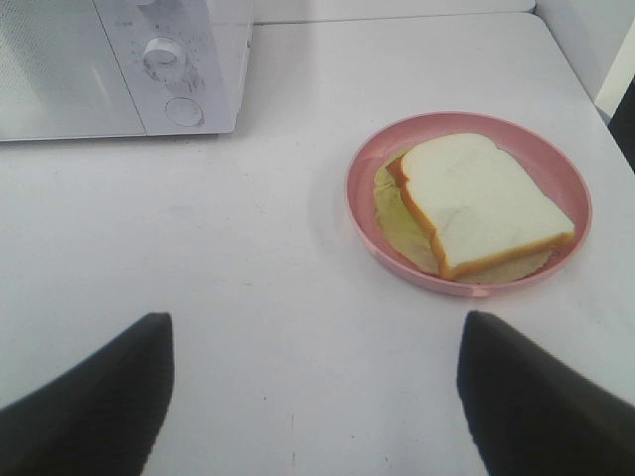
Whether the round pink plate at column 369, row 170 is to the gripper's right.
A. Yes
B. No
A. Yes
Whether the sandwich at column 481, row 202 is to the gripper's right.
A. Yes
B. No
A. Yes
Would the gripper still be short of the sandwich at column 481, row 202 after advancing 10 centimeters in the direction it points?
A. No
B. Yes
B. Yes
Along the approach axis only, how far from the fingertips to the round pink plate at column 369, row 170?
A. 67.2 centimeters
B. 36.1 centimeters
B. 36.1 centimeters
